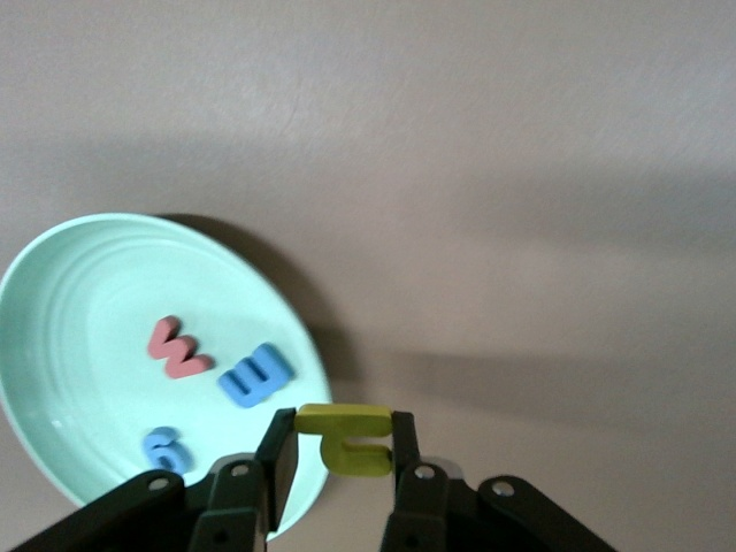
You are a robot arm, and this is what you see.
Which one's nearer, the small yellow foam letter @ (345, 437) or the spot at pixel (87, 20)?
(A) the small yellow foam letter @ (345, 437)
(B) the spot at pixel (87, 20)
(A) the small yellow foam letter @ (345, 437)
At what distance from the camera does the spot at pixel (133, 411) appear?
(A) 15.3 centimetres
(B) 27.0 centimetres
(B) 27.0 centimetres
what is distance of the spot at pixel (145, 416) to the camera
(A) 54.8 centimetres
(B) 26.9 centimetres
(B) 26.9 centimetres
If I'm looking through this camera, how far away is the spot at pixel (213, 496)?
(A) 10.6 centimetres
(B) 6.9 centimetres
(A) 10.6 centimetres
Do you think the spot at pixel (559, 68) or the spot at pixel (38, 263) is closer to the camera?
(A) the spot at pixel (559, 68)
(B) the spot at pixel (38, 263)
(A) the spot at pixel (559, 68)
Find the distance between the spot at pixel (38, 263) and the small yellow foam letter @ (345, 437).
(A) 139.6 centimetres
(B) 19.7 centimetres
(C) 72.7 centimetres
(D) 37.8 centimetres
(B) 19.7 centimetres
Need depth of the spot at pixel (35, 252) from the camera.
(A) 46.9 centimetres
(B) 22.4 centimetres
(B) 22.4 centimetres
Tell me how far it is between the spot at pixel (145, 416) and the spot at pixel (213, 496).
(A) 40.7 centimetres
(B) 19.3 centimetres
(B) 19.3 centimetres
